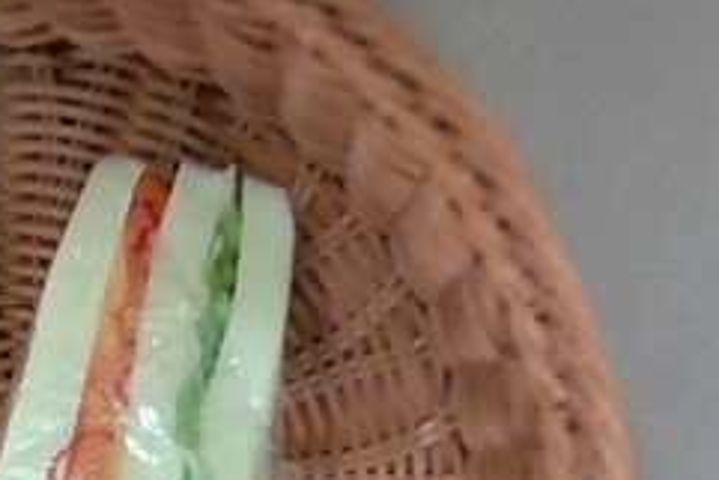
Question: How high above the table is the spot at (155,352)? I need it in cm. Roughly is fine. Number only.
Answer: 7

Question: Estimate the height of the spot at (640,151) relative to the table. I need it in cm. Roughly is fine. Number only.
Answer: 0

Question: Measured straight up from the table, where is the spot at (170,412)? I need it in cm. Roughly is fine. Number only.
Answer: 8

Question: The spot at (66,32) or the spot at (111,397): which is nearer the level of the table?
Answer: spot at (66,32)

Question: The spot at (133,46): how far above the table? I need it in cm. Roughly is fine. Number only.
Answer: 2

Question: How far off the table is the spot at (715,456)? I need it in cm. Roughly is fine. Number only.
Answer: 0

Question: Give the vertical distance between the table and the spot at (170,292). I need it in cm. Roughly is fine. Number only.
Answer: 6

